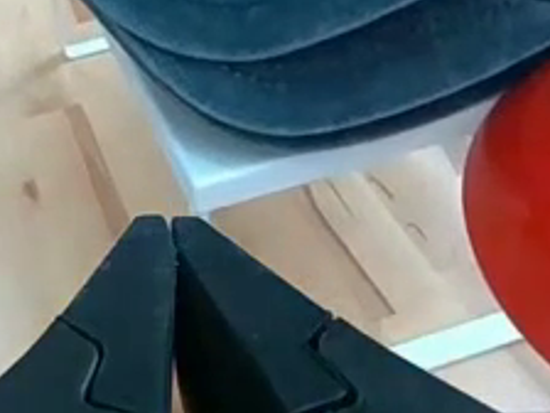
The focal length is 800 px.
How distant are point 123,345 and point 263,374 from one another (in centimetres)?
1.2

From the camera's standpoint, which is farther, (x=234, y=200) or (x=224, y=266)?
(x=234, y=200)

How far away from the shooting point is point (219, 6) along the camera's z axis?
0.219 meters

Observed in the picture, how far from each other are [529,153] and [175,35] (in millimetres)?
101

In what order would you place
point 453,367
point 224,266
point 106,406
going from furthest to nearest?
point 453,367 > point 224,266 > point 106,406

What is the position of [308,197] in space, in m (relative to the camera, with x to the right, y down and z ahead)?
(0.016, -0.006, 0.468)

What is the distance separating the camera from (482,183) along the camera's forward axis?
0.250 metres

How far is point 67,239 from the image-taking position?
1.437ft

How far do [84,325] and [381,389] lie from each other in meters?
0.026

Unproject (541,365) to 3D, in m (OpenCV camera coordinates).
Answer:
(0.115, 0.069, 0.396)

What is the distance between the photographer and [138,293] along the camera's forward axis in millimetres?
81

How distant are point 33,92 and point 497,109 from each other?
363 millimetres

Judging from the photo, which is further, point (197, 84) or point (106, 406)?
point (197, 84)

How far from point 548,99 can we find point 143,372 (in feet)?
0.648

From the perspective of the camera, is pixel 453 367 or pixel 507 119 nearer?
pixel 507 119

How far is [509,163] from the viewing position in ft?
0.785

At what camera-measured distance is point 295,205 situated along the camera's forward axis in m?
0.465

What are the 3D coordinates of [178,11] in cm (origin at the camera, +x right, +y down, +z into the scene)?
(-2.7, -5.5, 22.0)

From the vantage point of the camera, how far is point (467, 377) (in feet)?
1.278

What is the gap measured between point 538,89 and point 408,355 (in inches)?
7.19

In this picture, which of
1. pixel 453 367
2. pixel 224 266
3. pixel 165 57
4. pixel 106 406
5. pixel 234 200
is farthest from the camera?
pixel 453 367

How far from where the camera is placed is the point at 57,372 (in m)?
0.064

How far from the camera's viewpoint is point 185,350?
3.73 inches
